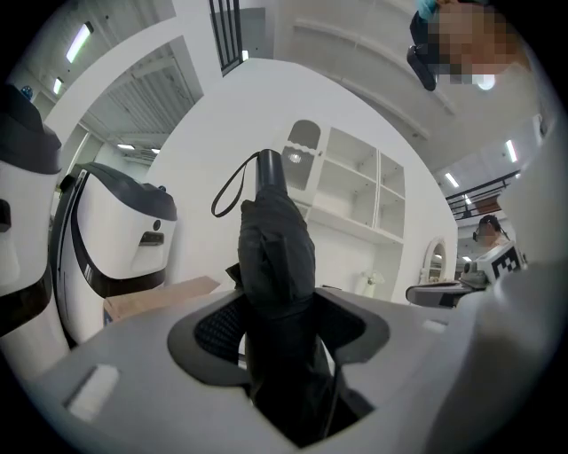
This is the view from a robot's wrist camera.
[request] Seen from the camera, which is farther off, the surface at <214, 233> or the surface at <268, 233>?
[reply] The surface at <214, 233>
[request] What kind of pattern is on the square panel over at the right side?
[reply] Black and white blocky squares
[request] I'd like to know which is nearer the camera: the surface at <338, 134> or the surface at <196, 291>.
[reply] The surface at <196, 291>
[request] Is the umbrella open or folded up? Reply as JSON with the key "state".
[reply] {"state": "folded"}
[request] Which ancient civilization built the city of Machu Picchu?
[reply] Machu Picchu was built by the Inca civilization.
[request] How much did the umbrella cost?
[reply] Can't tell from the photo
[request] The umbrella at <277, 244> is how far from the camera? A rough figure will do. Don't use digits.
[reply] Ninety-three millimetres
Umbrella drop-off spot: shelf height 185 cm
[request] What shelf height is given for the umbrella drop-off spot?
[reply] The shelf height given is 185 cm.
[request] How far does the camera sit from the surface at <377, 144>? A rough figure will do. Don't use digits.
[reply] One thousand one hundred eleven millimetres
